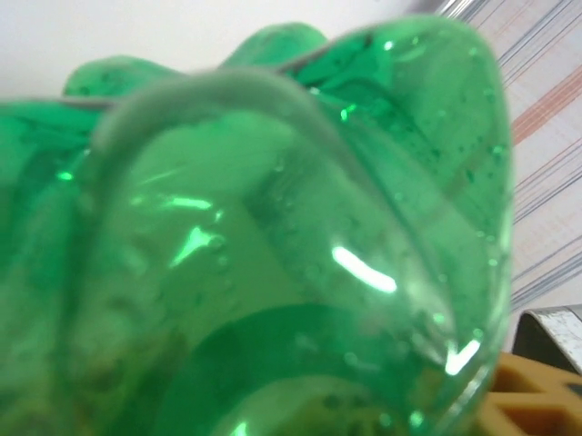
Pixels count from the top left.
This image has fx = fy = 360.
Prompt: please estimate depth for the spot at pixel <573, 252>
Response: 0.566 metres.

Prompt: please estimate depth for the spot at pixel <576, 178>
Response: 0.564 metres.

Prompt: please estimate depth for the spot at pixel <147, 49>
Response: 0.494 metres.

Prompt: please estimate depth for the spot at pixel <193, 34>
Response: 0.513 metres.

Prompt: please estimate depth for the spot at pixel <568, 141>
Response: 0.570 metres.

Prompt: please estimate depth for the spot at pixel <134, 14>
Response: 0.448 metres.

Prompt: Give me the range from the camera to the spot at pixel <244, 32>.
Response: 0.556 metres.

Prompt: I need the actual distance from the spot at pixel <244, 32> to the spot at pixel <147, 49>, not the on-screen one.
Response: 0.153 metres.

